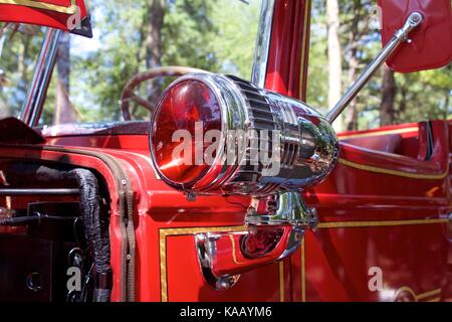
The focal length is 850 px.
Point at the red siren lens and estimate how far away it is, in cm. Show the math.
Pixel: (187, 141)
Edges: (174, 182), (194, 81)
Span in the image = √((194 − 174)² + (182 − 81)²) = 103 px
Real span ≈ 19.5 cm
Distance = focal length × real span / span in the image = 850 × 19.5 / 103 = 160.9 cm
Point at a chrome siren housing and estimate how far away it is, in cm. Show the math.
Pixel: (267, 136)
Edges: (157, 108), (335, 162)
Span in the image = √((335 − 157)² + (162 − 108)²) = 186 px
Real span ≈ 35.0 cm
Distance = focal length × real span / span in the image = 850 × 35.0 / 186 = 159.9 cm
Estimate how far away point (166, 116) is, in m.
1.621
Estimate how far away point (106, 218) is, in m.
1.806
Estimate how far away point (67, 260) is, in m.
1.998
